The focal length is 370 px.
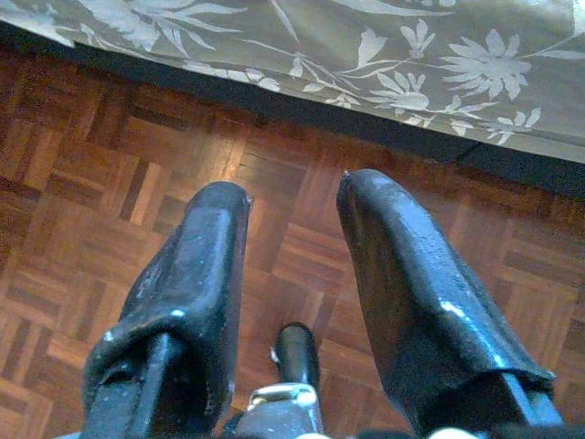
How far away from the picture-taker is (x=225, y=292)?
0.061m

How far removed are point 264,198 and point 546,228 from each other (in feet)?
1.746

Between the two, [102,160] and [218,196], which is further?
[102,160]

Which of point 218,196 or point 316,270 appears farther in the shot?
point 316,270

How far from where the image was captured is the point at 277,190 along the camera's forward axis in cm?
72.1

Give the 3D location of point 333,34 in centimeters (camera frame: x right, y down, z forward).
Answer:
(4.3, -19.6, 38.9)

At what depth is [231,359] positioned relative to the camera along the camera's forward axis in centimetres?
7.0

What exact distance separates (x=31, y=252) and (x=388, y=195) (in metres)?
0.911

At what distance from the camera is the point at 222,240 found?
0.219ft

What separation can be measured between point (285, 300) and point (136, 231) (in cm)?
33.3

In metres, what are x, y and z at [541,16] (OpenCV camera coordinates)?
(0.208, -0.169, 0.305)

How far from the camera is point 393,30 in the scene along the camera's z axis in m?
0.361

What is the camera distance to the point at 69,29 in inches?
22.46

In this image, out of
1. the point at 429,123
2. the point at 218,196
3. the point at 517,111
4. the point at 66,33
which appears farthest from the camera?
the point at 66,33

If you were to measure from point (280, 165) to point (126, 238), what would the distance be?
1.139ft

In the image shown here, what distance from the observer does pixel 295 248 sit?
71.3cm

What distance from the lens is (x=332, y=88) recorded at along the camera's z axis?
0.508m

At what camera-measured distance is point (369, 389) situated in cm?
68.2

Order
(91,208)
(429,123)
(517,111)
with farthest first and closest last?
1. (91,208)
2. (429,123)
3. (517,111)

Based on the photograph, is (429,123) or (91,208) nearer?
(429,123)

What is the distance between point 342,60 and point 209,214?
411 millimetres

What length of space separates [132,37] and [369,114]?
0.369 metres

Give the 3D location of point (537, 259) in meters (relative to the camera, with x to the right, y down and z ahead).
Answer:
(0.457, 0.076, 0.682)
